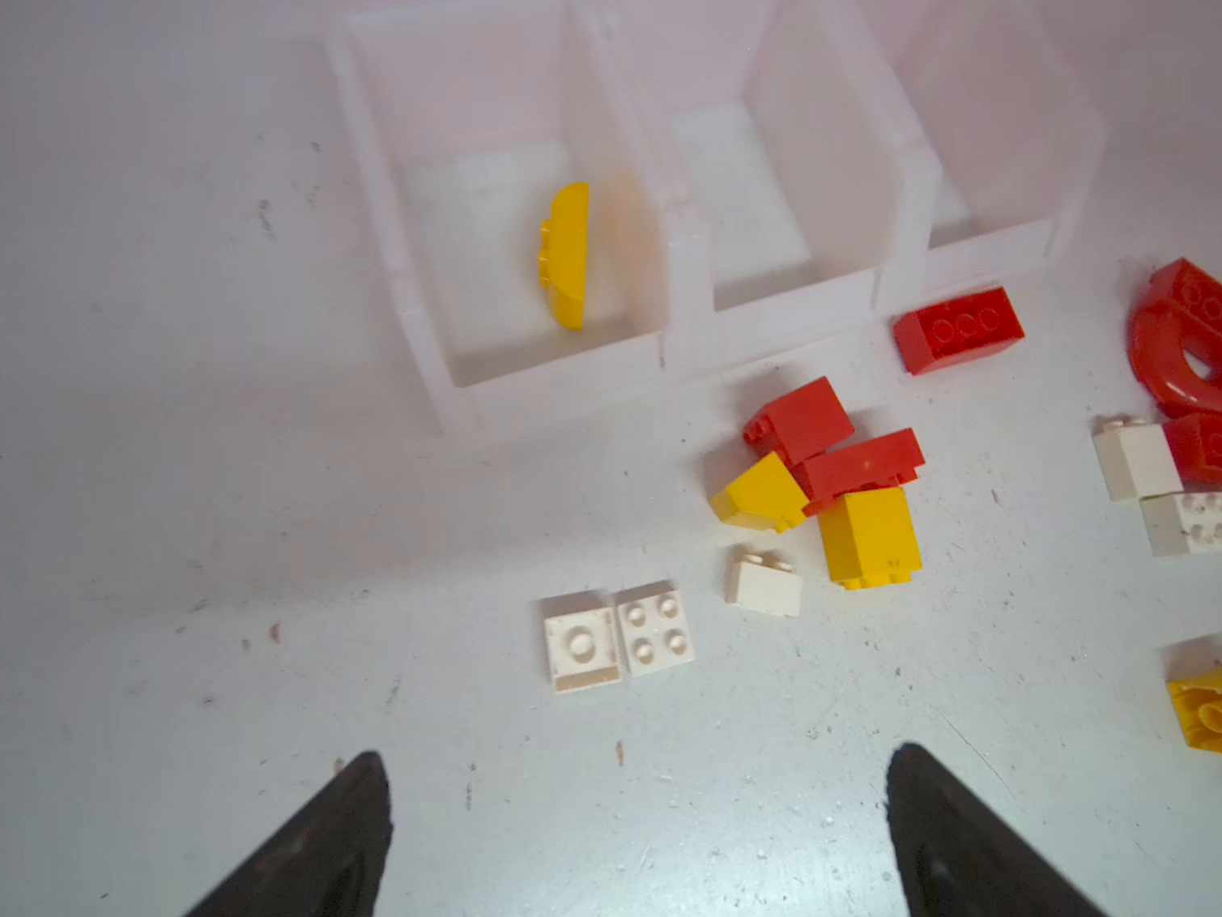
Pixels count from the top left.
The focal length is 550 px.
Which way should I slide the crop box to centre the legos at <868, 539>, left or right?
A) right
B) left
A)
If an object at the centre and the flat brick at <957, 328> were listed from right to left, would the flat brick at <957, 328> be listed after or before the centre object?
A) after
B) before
B)
